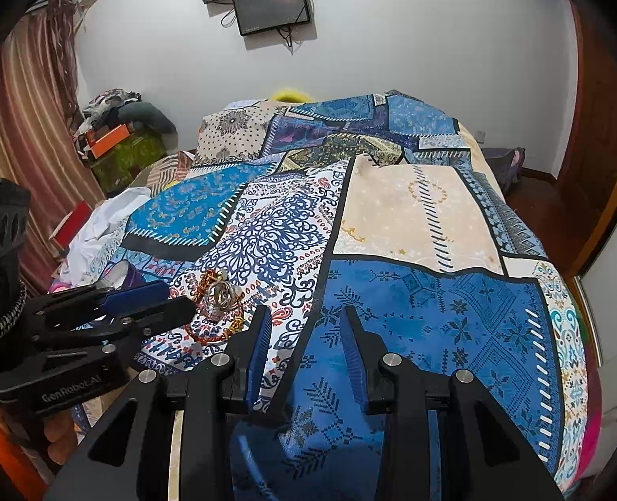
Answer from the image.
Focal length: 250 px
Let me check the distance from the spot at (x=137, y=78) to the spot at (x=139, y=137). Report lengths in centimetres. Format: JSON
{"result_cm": 51.9}

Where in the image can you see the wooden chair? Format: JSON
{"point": null}

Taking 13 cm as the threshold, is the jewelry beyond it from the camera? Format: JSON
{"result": true}

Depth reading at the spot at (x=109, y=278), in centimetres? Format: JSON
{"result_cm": 24.1}

